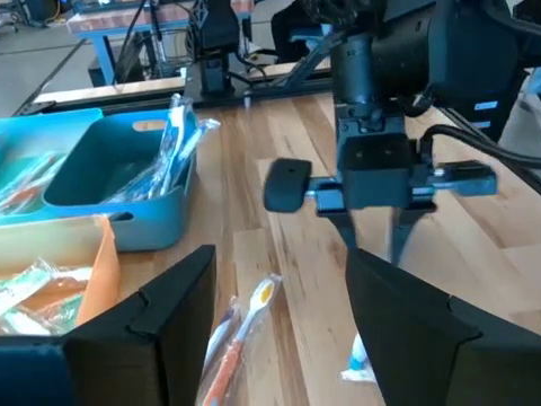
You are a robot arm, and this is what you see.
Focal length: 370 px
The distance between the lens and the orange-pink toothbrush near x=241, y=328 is thirty-two centimetres.
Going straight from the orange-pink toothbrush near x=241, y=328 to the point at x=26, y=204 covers thirty-five centimetres.
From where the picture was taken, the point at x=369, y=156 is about twenty-seven centimetres away.
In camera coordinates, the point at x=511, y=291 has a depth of thirty-four centimetres.
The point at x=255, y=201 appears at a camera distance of forty-six centimetres.
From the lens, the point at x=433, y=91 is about twenty-three centimetres away.
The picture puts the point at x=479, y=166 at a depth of twenty-nine centimetres.
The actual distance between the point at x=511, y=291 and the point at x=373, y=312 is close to thirty-two centimetres.
